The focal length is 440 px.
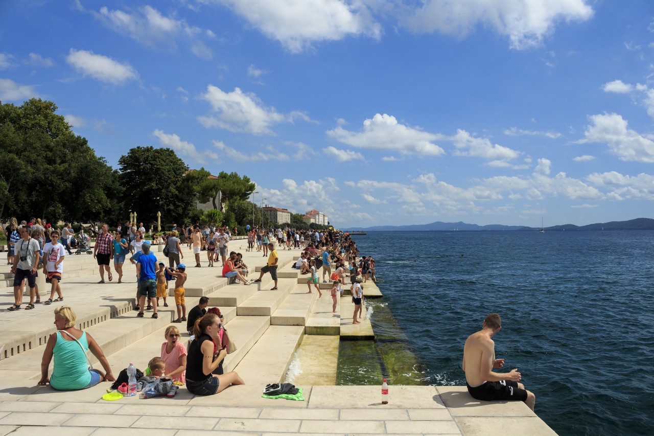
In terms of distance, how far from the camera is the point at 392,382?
10.1 metres

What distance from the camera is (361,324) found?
13.7 m

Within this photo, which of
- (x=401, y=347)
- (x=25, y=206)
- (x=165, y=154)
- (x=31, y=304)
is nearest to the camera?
(x=31, y=304)

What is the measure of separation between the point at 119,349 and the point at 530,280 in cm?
3176

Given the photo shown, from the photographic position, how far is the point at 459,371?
1162 cm

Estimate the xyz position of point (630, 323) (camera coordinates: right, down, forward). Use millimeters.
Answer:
(12451, 4314, 18172)

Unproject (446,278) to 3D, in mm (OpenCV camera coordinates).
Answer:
(9206, 4633, 34062)

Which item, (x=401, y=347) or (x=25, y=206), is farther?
(x=25, y=206)

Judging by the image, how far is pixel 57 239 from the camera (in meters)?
10.1

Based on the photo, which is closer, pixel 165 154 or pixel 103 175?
pixel 103 175

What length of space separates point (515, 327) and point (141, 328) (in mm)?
14075

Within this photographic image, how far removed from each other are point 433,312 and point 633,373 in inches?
347

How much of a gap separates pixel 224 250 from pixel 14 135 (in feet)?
83.7

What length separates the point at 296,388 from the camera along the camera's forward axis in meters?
5.75

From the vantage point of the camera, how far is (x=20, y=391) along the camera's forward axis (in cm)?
551

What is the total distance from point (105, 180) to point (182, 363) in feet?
134

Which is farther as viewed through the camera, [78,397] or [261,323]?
[261,323]

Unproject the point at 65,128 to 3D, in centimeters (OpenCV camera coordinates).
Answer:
(-2734, -939, 4628)

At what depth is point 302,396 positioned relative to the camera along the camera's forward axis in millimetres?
5559

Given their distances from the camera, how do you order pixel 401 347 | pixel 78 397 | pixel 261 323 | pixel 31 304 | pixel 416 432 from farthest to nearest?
pixel 401 347 → pixel 261 323 → pixel 31 304 → pixel 78 397 → pixel 416 432

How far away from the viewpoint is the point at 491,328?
541cm

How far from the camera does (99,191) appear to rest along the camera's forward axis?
4153 centimetres

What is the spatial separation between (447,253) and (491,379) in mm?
65336
